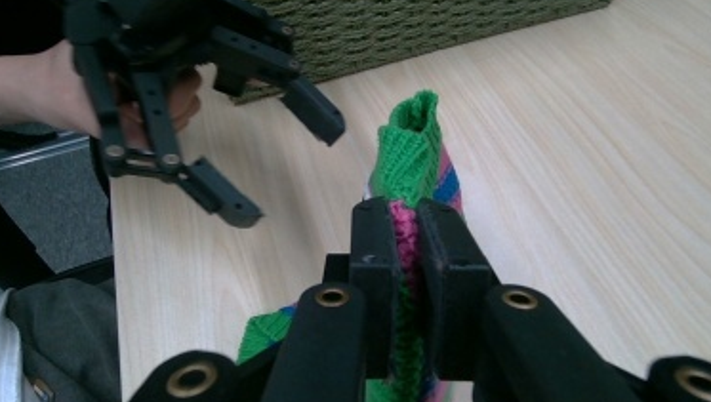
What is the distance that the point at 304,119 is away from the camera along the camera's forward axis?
0.816ft

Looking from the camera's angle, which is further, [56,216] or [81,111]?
[56,216]

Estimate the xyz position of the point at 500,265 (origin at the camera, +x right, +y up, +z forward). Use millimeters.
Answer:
(93, -42, 264)

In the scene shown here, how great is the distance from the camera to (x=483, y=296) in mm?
74

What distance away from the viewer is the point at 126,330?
25.5 cm

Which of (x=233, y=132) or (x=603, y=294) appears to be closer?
(x=603, y=294)

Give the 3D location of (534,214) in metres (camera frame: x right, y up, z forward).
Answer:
(0.123, -0.009, 0.283)

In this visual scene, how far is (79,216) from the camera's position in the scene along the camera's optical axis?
3.613ft

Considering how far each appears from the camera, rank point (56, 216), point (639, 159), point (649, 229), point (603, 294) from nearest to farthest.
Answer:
point (603, 294)
point (649, 229)
point (639, 159)
point (56, 216)

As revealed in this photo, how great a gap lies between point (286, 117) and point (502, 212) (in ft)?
0.614

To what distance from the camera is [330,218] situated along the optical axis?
0.291 metres

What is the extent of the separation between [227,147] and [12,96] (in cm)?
13.5

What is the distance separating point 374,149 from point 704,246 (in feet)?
0.749

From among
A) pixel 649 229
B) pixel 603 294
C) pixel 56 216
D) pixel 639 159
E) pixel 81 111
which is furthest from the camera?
pixel 56 216

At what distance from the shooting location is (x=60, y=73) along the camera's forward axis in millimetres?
231

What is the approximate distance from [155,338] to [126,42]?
16.9 cm

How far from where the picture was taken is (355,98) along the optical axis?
13.94 inches

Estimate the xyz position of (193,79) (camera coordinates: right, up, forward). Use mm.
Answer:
(-96, 72, 245)

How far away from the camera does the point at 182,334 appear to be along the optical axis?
0.252 meters

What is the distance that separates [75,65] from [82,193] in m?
1.137

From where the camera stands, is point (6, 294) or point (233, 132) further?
point (6, 294)

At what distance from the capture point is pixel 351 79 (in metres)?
0.367
